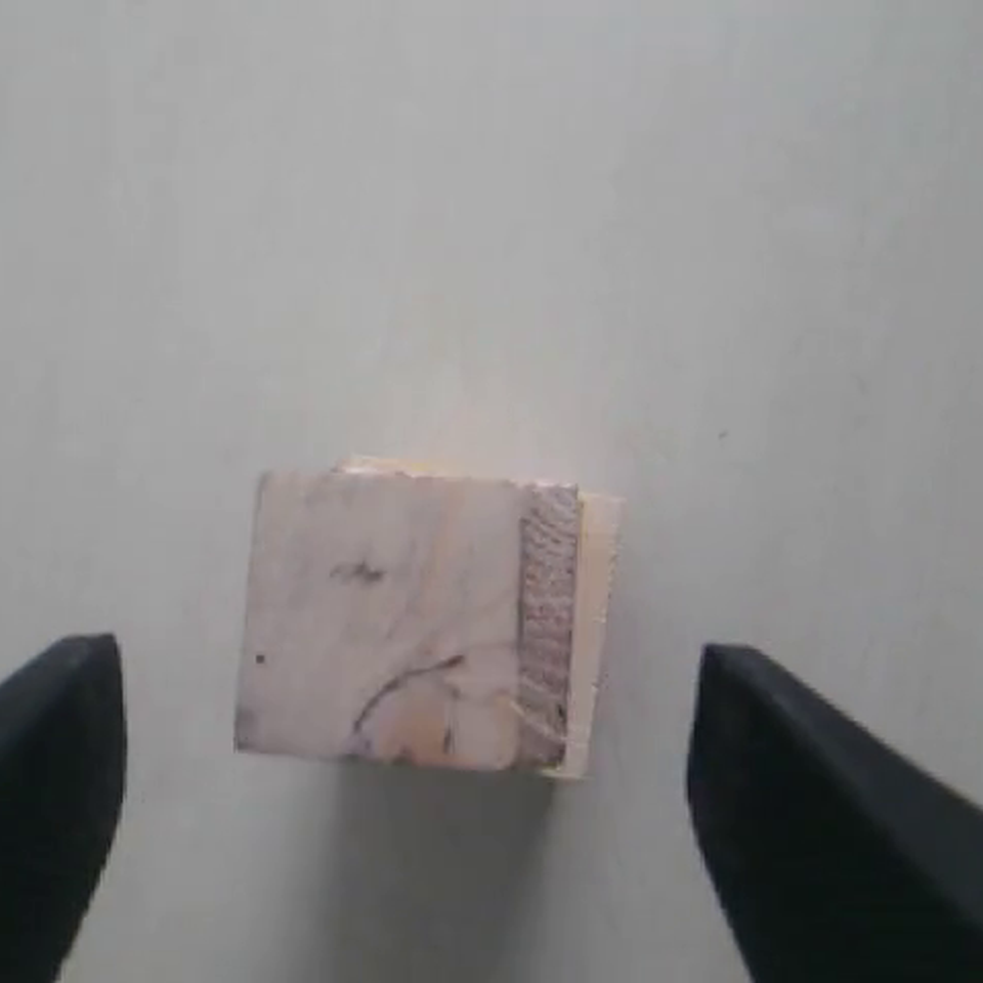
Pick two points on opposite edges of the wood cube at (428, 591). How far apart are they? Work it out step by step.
Physical span ≈ 3.9 cm
Edge pixels: (412, 762), (440, 473)
Apparent span = √((440 − 412)² + (762 − 473)²) = 290 px
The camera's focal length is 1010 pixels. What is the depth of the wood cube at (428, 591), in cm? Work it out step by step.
Distance from the camera = focal length × physical span ÷ apparent span = 1010 × 3.9 ÷ 290 = 13.6 cm
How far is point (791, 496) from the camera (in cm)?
35.7
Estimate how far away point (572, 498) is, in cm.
17.7
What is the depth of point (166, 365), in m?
0.385
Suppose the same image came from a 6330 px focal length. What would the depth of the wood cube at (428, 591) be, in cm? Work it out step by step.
Distance from the camera = focal length × physical span ÷ apparent span = 6330 × 3.9 ÷ 290 = 85.1 cm
